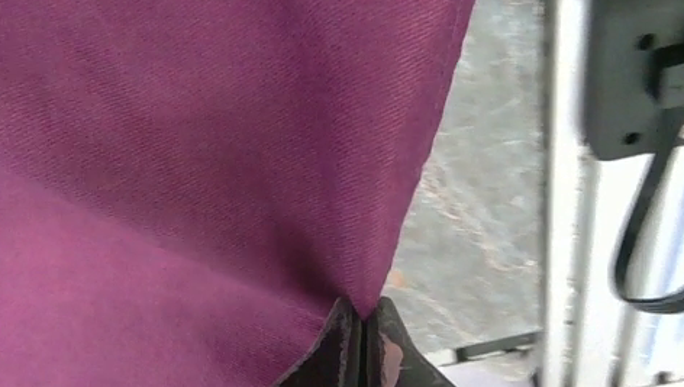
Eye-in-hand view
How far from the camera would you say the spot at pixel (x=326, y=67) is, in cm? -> 13.9cm
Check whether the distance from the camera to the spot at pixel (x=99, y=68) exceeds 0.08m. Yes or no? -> yes
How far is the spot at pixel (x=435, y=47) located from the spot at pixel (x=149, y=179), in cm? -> 8.7cm
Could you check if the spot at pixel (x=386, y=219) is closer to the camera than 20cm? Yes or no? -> yes
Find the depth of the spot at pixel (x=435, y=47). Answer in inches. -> 5.1in
